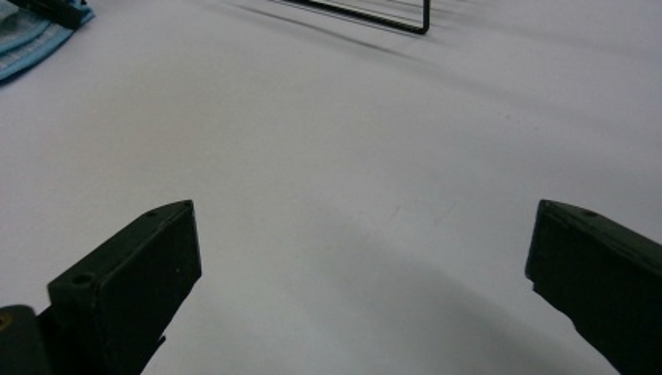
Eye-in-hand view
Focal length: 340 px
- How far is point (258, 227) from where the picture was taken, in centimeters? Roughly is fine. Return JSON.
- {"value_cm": 17}
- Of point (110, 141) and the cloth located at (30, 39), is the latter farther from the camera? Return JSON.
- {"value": true}
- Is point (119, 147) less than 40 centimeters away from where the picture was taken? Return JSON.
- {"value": true}
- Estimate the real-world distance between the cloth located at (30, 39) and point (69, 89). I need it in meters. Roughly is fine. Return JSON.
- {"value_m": 0.10}
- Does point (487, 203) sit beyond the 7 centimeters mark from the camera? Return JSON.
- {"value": true}
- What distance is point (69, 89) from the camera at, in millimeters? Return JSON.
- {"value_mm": 296}
